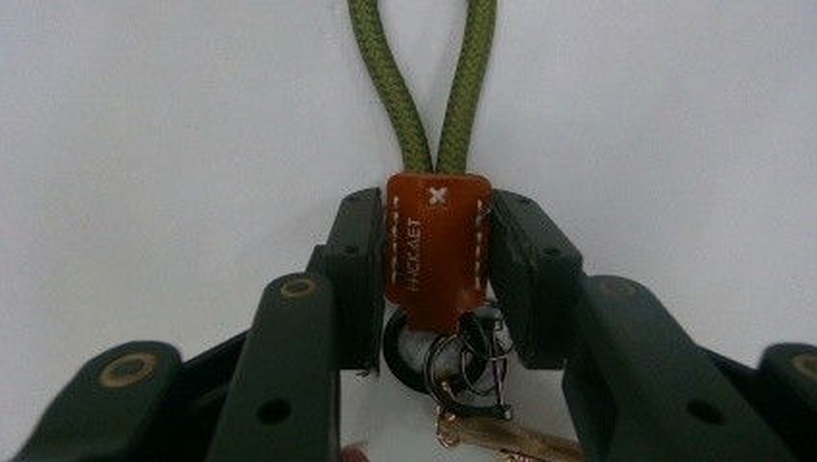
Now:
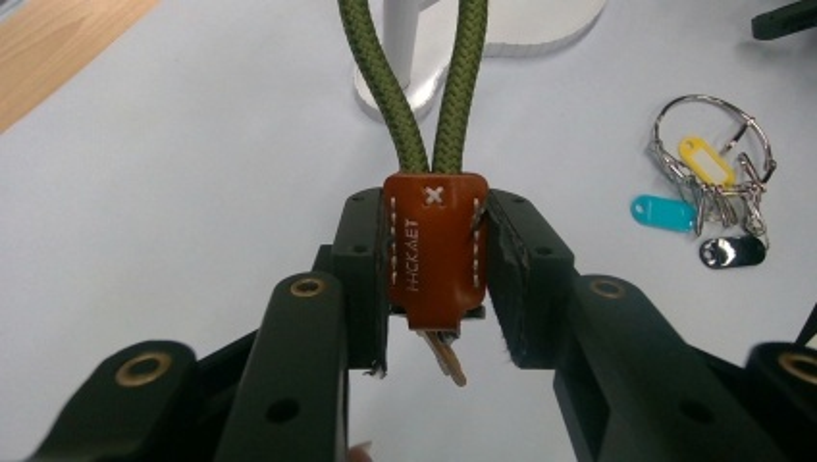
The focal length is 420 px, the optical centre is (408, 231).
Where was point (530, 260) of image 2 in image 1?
on the gripper
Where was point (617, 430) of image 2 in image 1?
on the gripper
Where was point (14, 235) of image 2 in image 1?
out of view
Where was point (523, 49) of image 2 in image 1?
out of view
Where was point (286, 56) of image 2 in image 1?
out of view
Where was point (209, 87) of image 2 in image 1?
out of view
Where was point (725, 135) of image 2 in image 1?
out of view
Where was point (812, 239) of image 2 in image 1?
out of view
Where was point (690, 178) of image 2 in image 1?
out of view
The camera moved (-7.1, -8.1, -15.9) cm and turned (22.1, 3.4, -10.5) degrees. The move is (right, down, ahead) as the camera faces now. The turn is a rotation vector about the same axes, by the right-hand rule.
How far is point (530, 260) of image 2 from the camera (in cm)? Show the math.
Match in image 1: it moves with the camera, so can't triangulate
Depth ~ 7.5 cm
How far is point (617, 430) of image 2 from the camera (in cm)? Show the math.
Match in image 1: it moves with the camera, so can't triangulate
Depth ~ 5.7 cm
